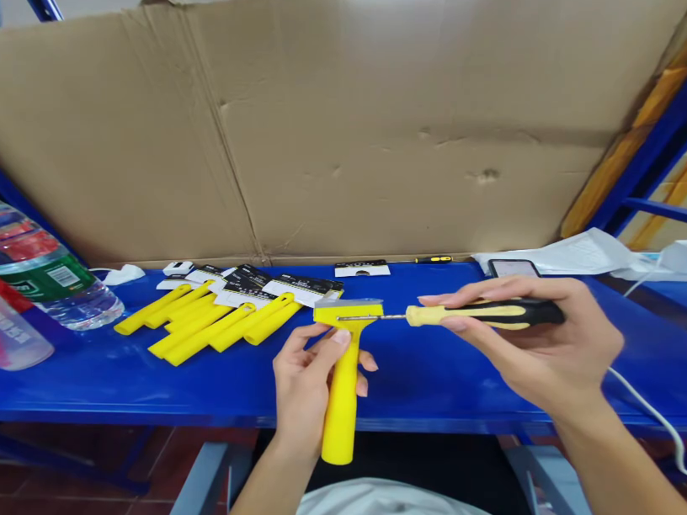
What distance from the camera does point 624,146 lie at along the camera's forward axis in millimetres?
459

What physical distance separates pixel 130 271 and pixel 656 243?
45.56 inches

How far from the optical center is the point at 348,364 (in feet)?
0.849

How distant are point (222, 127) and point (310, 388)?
0.503 m

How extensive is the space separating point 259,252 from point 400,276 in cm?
32.1

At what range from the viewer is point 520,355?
0.591ft

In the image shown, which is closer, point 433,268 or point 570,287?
point 570,287

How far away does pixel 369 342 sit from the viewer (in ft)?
1.413

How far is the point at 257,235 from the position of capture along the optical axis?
564 millimetres

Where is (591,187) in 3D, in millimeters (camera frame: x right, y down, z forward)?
(437, -163, 510)

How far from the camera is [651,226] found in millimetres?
566

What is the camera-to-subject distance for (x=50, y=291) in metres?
0.365

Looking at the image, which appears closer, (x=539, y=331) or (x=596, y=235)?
(x=539, y=331)

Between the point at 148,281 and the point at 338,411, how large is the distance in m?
0.593

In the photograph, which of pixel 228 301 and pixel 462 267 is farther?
pixel 462 267

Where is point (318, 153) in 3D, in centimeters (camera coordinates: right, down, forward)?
(-4.3, -22.5, 45.1)

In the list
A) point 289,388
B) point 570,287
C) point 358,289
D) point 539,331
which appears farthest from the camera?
point 358,289

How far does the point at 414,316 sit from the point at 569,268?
1.647 feet

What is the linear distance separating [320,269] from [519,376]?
504mm

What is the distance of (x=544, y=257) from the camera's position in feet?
1.825

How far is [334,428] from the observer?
9.17 inches

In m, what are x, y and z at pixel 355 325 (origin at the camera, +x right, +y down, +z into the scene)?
(0.013, 0.098, 0.282)

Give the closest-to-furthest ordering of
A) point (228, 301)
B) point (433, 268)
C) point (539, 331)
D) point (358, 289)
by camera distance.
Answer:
point (539, 331)
point (228, 301)
point (358, 289)
point (433, 268)
